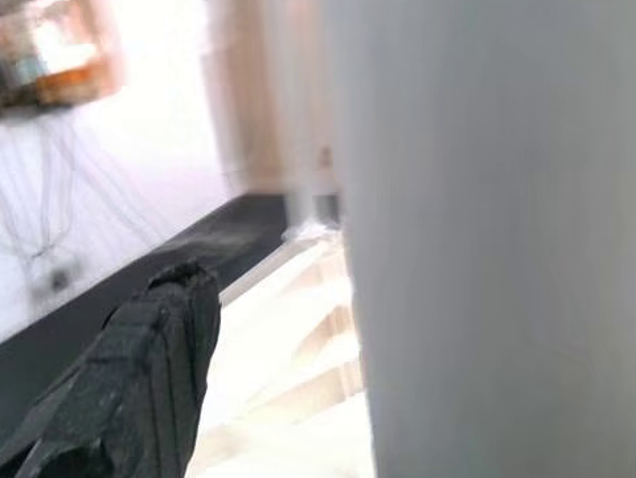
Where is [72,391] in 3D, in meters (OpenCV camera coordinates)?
(-0.030, 0.018, 0.065)

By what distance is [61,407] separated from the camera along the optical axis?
64mm

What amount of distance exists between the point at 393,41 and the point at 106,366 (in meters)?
0.054

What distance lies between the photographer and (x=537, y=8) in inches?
1.31

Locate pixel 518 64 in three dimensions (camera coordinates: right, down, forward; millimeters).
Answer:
(13, -12, 35)

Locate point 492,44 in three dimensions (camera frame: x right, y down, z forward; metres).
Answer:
(0.011, -0.013, 0.034)

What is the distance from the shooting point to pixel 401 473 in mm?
61

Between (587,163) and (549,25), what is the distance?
1.0 centimetres

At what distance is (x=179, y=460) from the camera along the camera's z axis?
0.260ft

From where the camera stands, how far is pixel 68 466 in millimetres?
59

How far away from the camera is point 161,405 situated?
74 millimetres

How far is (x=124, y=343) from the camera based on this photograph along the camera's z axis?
72 millimetres

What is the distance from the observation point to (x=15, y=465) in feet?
0.205

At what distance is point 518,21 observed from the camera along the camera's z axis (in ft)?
0.111
